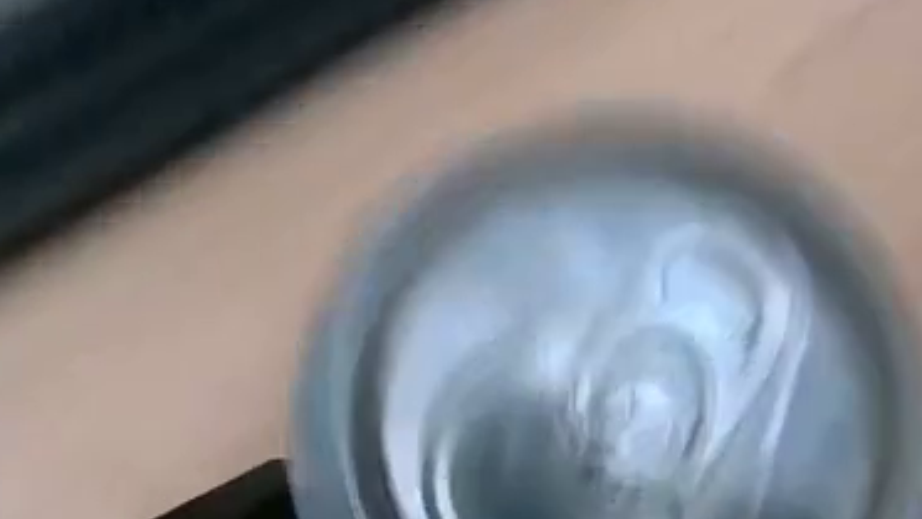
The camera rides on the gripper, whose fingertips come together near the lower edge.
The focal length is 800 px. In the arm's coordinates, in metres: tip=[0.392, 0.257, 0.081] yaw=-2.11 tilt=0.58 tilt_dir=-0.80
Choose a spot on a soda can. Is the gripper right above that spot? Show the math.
Soda can: pixel (609, 428)
Spot straight below the gripper: (577, 497)
Error right in the image ≈ -0.008 m, ignoring height (the point only appears right of the landing spot because of the viewpoint)
Error up in the image ≈ 0.005 m
Image right, in the arm's axes = (cos(yaw), sin(yaw)) = (cos(-2.11), sin(-2.11)) = (-0.513, -0.858)
Image up, in the arm's axes = (-sin(yaw), cos(yaw)) = (0.858, -0.513)
Move = error right × image right + error up × image up = -0.008 × (-0.513, -0.858) + 0.005 × (0.858, -0.513) = (0.008, 0.004) m
Goal = tip + move = (0.392, 0.257) + (0.008, 0.004) = (0.400, 0.261) m
Distance to move = √(0.008² + 0.004²) = 0.009 m
Lined up (within 0.02 m)? 0.009 < 0.02, so yes
